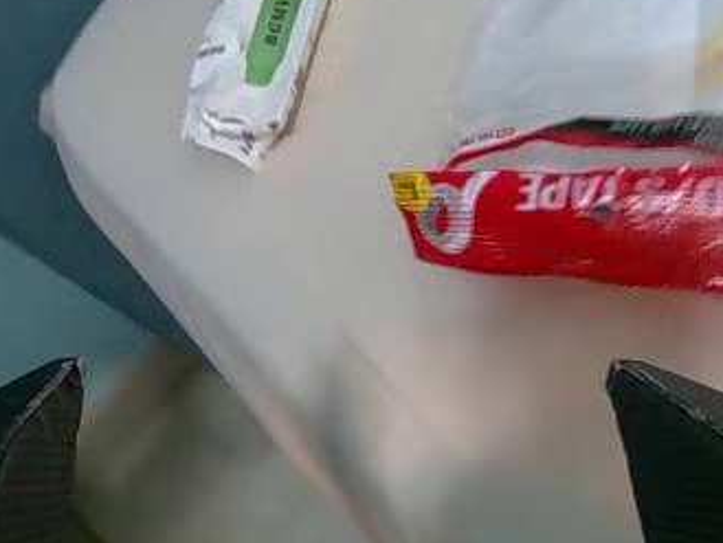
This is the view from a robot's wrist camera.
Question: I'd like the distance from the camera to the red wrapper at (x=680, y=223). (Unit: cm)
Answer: That's 20.7 cm.

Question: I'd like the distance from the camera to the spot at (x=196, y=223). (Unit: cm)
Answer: That's 33.9 cm.

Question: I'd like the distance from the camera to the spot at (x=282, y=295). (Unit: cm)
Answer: That's 29.1 cm.

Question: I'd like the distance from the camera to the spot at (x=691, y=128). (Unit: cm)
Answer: That's 22.9 cm.

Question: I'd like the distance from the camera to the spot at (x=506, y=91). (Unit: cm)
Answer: That's 28.6 cm.

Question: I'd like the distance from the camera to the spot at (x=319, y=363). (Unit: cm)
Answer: That's 26.8 cm.

